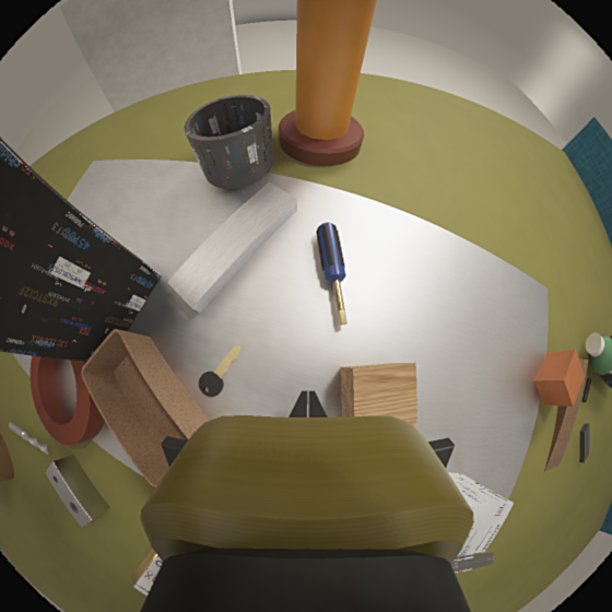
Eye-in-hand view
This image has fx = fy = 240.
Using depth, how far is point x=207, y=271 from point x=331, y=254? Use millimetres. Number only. 91
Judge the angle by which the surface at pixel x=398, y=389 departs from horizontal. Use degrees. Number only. 0
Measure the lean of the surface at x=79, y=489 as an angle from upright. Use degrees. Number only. 0
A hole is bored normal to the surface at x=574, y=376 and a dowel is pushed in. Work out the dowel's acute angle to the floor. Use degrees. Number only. 90
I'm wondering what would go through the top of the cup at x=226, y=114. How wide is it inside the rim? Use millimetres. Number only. 65
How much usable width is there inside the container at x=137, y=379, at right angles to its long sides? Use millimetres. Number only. 50
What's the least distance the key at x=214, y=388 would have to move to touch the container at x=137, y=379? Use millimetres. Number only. 11
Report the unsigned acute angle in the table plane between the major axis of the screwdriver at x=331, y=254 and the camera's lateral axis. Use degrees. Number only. 83
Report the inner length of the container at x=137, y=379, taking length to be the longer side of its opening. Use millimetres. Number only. 97
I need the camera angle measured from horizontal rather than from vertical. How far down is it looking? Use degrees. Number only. 77
